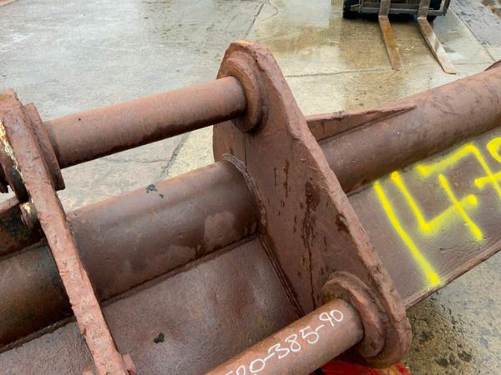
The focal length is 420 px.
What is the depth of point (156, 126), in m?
0.81
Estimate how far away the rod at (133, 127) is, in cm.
86.0
